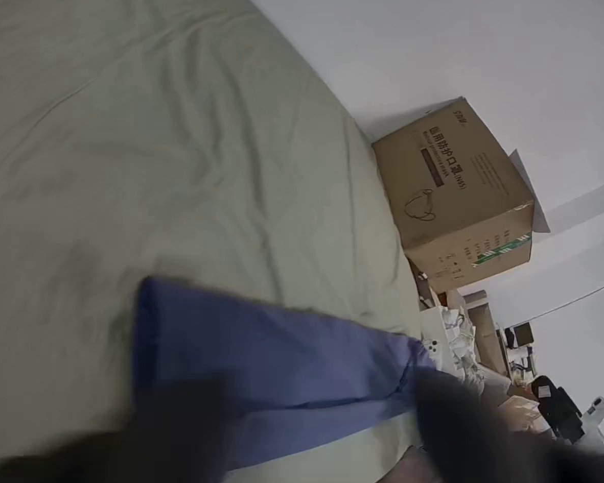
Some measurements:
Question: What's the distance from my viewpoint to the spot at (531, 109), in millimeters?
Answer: About 1058 mm.

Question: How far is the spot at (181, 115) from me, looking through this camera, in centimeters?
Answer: 28.6 cm, roughly.

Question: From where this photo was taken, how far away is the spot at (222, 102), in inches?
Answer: I'd say 14.3 in.

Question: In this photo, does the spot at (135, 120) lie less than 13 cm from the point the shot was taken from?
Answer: no

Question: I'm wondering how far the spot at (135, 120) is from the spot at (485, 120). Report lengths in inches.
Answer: 58.2 in

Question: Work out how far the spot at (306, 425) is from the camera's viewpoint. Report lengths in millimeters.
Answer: The spot at (306, 425) sits about 255 mm away.

